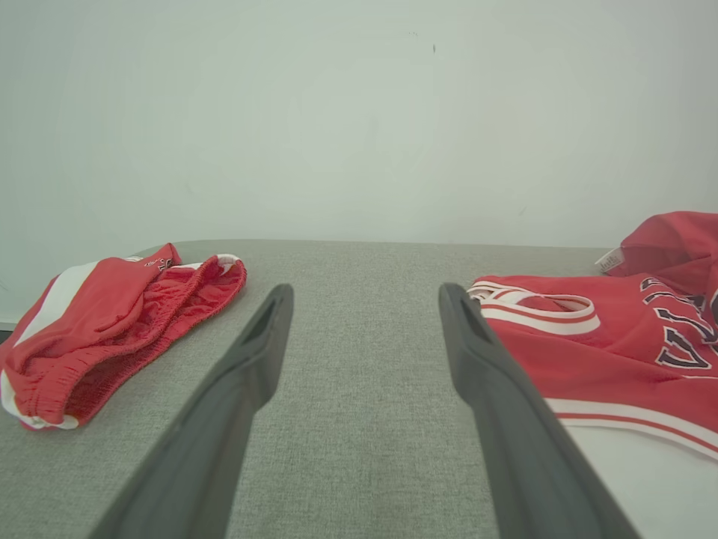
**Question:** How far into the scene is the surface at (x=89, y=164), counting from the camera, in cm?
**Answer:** 61.9 cm

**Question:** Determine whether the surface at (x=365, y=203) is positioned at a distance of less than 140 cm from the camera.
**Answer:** yes

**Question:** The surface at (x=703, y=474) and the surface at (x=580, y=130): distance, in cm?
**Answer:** 54.7 cm

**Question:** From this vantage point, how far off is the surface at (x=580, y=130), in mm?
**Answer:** 579 mm

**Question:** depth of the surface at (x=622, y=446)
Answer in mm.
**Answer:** 197 mm

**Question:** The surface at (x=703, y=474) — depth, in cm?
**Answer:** 18.1 cm

